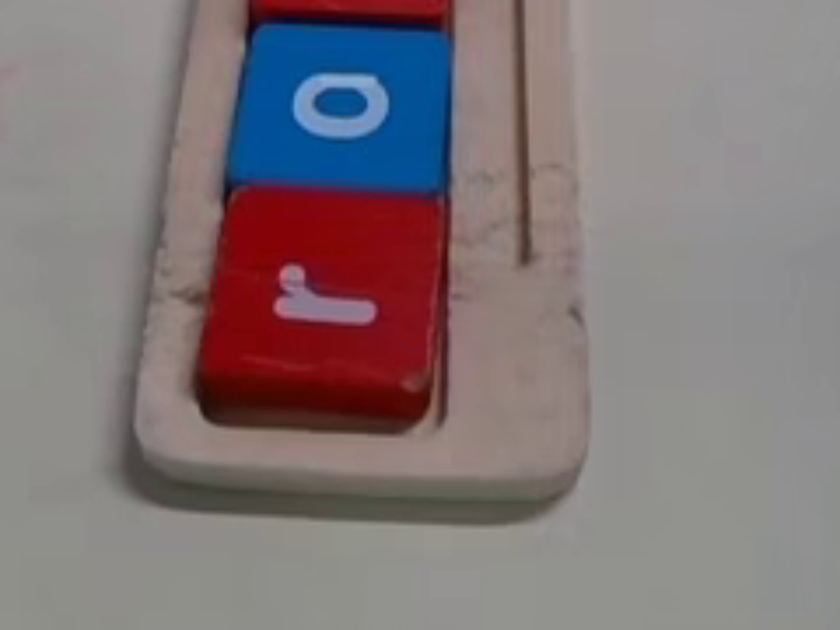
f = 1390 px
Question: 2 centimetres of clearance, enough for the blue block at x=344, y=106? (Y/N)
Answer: N

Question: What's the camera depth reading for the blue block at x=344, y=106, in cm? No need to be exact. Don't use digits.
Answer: twenty centimetres

